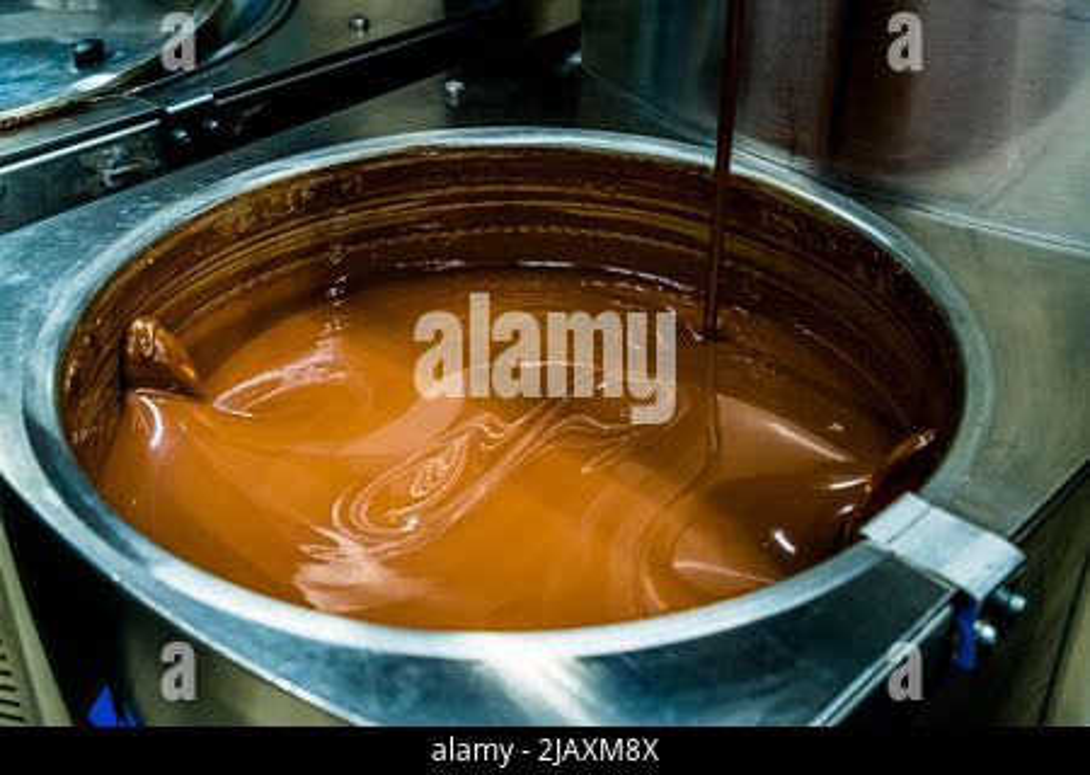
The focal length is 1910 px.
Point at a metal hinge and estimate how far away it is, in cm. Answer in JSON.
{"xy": [955, 567], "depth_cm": 87.9}
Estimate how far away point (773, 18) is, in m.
1.131
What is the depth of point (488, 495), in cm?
107.1
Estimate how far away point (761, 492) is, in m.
1.071
